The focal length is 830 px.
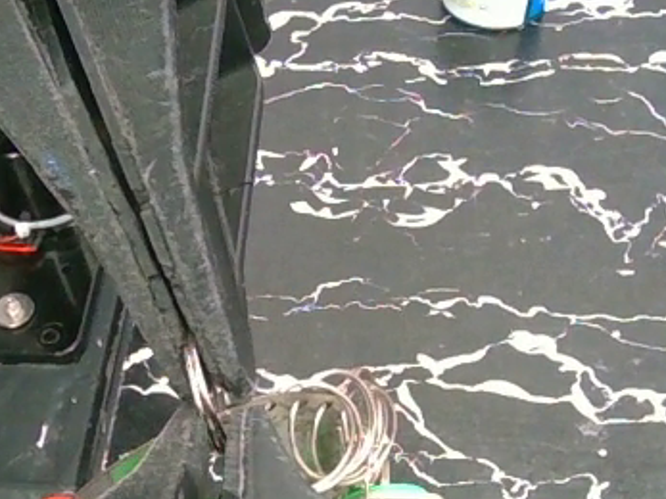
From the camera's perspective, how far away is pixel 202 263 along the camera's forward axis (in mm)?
136

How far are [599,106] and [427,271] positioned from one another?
0.154 metres

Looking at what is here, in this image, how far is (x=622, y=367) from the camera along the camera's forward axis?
0.373 meters

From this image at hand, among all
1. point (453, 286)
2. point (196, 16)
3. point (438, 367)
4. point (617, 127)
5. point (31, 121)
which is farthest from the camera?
point (617, 127)

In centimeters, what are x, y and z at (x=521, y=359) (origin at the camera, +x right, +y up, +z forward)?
(8.3, -5.0, 37.5)

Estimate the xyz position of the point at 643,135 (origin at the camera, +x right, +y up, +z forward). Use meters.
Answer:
(0.165, 0.060, 0.466)

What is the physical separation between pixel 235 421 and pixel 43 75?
0.203 ft

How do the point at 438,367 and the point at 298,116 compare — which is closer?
the point at 438,367

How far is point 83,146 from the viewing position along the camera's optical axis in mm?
132

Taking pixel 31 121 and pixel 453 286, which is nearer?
pixel 31 121

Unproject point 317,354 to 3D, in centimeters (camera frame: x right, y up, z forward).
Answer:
(-0.8, -4.8, 37.7)

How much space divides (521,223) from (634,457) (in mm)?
131

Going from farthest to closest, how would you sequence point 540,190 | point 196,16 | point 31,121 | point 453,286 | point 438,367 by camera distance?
point 540,190, point 453,286, point 438,367, point 196,16, point 31,121

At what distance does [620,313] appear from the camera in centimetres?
39.1

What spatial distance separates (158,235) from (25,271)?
0.291 meters

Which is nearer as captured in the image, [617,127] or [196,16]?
[196,16]

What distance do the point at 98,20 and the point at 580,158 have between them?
36.8 centimetres

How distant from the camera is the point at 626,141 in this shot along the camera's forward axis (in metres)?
0.463

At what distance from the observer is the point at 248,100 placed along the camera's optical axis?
183 mm

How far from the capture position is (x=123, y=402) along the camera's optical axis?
359mm

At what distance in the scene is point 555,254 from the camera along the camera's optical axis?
0.414 meters

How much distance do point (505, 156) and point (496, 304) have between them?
0.098 metres

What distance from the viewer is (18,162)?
36.8 cm
